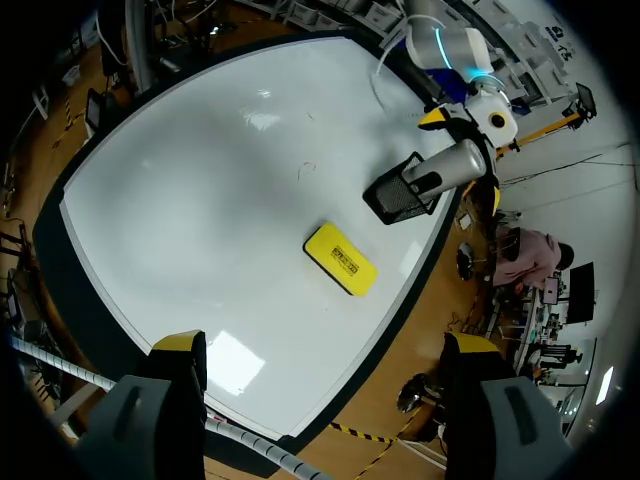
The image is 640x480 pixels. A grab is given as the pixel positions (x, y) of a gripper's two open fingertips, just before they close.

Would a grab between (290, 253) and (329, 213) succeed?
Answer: No

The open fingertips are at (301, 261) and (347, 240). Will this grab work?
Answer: Yes

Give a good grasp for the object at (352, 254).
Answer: [[320, 284], [356, 243]]

